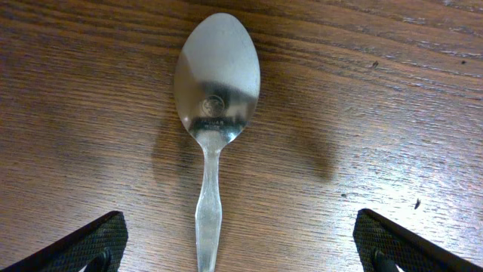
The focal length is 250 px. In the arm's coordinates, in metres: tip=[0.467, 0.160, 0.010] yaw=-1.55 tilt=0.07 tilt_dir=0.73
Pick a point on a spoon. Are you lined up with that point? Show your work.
Spoon: pixel (216, 75)
Spot straight below the gripper: (241, 196)
Error right in the picture ≈ -0.008 m
Error up in the picture ≈ 0.056 m
Picture right, in the arm's axes = (cos(yaw), sin(yaw)) = (cos(-1.55), sin(-1.55)) = (0.021, -1.000)
Picture up, in the arm's axes = (-sin(yaw), cos(yaw)) = (1.000, 0.021)
Move = error right · picture right + error up · picture up = -0.008 · (0.021, -1.000) + 0.056 · (1.000, 0.021) = (0.056, 0.009) m
Goal = tip + move = (0.467, 0.160) + (0.056, 0.009) = (0.523, 0.169) m
Length of the move = √(0.056² + 0.009²) = 0.057 m
Lined up (within 0.02 m)? 0.057 ≥ 0.02, so no
